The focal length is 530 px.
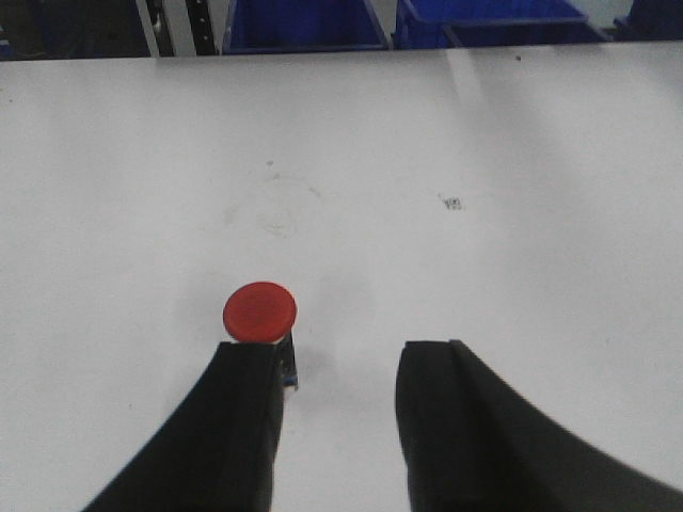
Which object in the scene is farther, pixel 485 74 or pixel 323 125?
pixel 485 74

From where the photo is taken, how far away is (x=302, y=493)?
28.9 cm

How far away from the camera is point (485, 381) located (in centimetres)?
9.2

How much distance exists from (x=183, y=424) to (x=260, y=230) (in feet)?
1.090

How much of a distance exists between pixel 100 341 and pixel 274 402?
0.291 meters

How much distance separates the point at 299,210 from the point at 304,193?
2.0cm

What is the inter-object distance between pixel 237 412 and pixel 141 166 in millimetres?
409

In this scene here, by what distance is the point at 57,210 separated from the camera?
42.0cm

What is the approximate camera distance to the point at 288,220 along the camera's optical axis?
419 millimetres

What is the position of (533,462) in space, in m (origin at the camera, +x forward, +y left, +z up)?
(0.068, -0.024, -0.029)

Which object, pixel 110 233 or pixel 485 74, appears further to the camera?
pixel 485 74

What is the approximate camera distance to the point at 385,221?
42.1 centimetres

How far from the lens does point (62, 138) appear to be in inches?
18.69

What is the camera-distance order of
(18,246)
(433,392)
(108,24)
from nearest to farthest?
(433,392) → (18,246) → (108,24)

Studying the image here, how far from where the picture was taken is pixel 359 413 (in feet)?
1.045

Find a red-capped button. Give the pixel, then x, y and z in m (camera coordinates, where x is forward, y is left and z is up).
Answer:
(260, 310), at (0.273, 0.042, -0.037)

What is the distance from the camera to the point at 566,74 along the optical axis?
55.9cm

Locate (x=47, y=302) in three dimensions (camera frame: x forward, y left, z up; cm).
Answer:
(36.5, 20.1, -4.4)
